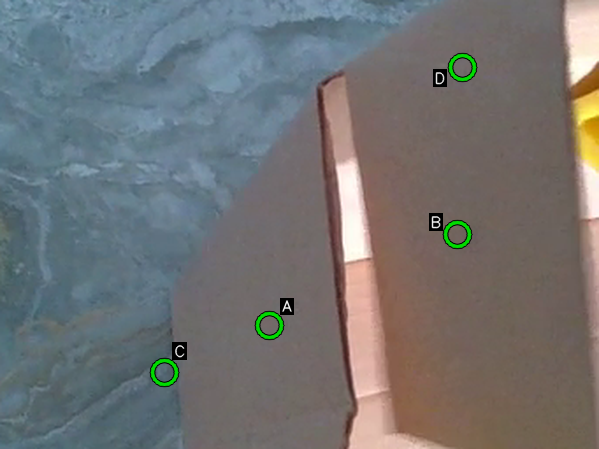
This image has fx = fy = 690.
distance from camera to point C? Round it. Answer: ~7 inches
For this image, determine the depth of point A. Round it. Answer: ~4 inches
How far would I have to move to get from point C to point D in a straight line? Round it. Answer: ~5 inches
